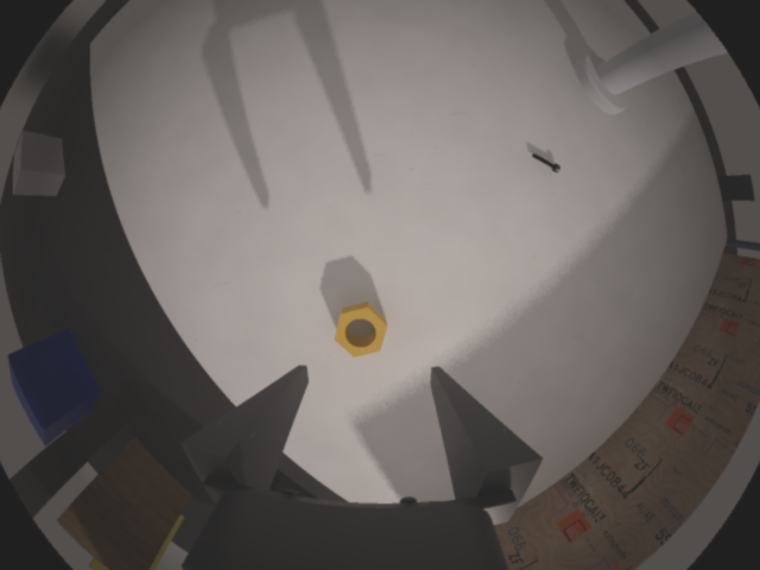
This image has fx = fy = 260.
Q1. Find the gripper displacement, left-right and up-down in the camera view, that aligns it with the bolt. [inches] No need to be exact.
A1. right: 7 inches and up: 7 inches

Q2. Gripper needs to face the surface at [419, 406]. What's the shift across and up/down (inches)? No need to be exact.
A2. right: 2 inches and down: 3 inches

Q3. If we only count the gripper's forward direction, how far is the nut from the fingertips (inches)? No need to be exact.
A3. 2 inches

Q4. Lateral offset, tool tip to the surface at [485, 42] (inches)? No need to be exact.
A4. right: 5 inches

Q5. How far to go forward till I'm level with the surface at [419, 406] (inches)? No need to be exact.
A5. 3 inches

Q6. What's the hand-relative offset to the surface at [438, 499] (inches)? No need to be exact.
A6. right: 4 inches, down: 10 inches and forward: 3 inches

